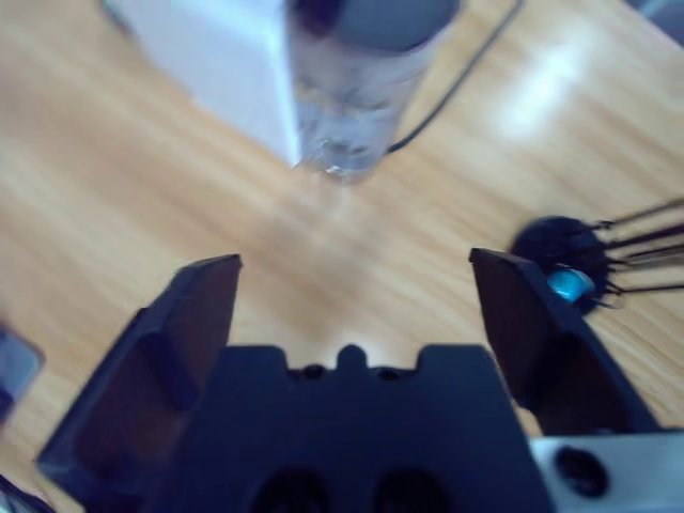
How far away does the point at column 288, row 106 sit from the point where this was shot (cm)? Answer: 22.2cm
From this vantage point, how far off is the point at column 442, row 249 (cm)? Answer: 32.2cm
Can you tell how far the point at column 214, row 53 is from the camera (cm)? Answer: 21.3cm
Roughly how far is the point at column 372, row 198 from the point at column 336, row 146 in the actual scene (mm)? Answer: 75mm
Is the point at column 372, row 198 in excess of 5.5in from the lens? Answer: yep
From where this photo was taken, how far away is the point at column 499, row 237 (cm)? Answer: 32.8cm
